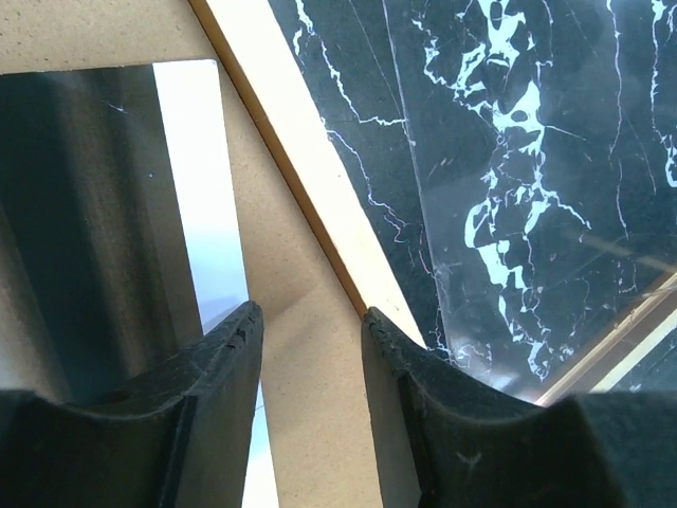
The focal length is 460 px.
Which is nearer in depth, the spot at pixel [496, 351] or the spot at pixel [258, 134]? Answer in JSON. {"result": "spot at pixel [258, 134]"}
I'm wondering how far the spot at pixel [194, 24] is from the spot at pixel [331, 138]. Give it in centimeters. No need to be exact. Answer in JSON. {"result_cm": 6}
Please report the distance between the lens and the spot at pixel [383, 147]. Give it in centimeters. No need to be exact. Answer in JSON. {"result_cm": 17}
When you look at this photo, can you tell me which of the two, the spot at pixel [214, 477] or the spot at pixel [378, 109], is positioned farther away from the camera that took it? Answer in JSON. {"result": "spot at pixel [378, 109]"}
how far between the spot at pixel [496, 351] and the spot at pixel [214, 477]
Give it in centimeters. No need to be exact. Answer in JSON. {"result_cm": 20}
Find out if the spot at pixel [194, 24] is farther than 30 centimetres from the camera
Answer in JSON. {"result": false}
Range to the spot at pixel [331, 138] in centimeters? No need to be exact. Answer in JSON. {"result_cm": 16}
